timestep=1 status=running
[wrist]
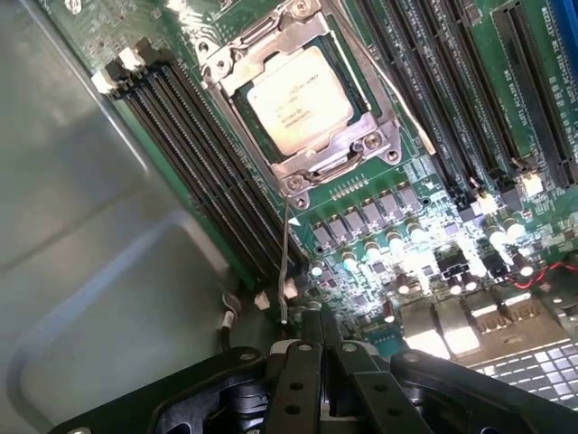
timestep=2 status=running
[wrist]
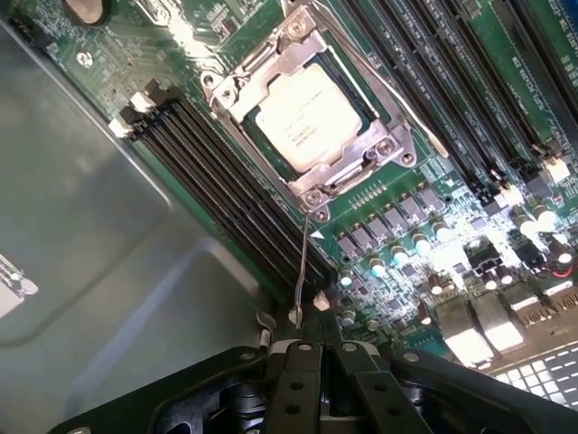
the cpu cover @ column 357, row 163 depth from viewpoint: 179 mm.
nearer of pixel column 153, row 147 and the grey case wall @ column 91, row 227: The grey case wall @ column 91, row 227.
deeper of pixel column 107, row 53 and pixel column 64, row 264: Pixel column 107, row 53.
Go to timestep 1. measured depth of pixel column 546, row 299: 190 mm.
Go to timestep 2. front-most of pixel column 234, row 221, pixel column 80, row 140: Pixel column 80, row 140.
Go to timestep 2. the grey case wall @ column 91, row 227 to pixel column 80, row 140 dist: 53 mm.
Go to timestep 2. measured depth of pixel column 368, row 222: 195 mm.
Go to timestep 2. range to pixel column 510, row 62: 155 mm.
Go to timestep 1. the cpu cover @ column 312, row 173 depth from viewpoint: 191 mm.
